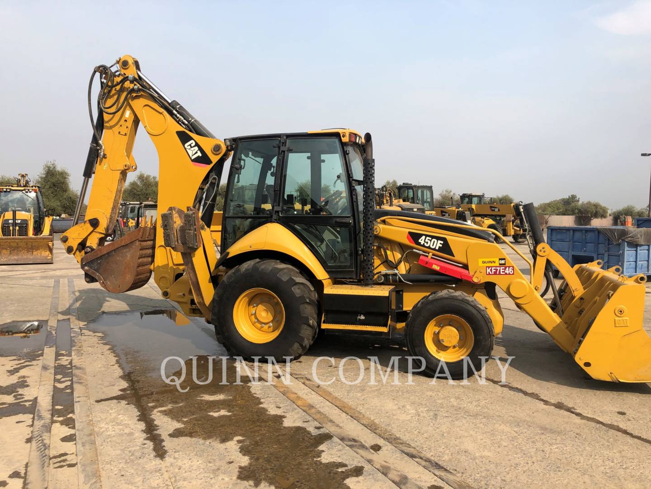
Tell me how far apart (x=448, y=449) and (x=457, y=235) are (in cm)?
261

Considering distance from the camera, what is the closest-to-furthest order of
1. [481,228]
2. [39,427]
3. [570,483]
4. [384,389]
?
1. [570,483]
2. [39,427]
3. [384,389]
4. [481,228]

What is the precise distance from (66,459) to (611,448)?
391 centimetres

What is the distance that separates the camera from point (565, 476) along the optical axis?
10.9 feet

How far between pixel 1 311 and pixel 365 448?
7.86m

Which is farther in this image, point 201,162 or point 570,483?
point 201,162

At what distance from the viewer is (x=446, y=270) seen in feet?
18.4

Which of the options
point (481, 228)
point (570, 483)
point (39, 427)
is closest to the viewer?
point (570, 483)

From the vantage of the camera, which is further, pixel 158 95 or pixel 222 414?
pixel 158 95

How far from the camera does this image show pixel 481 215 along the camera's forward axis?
29875 mm

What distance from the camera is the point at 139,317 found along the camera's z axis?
852 cm

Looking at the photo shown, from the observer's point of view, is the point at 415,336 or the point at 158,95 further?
the point at 158,95

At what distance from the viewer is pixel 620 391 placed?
16.0 feet

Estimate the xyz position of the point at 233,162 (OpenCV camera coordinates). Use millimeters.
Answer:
(-1106, -981, 6086)

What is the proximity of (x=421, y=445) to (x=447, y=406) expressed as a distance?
0.83 meters

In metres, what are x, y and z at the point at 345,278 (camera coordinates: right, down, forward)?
(0.23, 0.39, 5.83)

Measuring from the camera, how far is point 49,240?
1667 cm

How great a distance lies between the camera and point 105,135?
6.82 metres

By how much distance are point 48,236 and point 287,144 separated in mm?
14083

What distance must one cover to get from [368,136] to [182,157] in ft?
7.93

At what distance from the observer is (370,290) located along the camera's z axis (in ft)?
18.2

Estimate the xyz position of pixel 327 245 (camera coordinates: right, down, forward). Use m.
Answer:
(0.03, 0.01, 5.75)

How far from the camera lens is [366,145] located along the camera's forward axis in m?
5.67
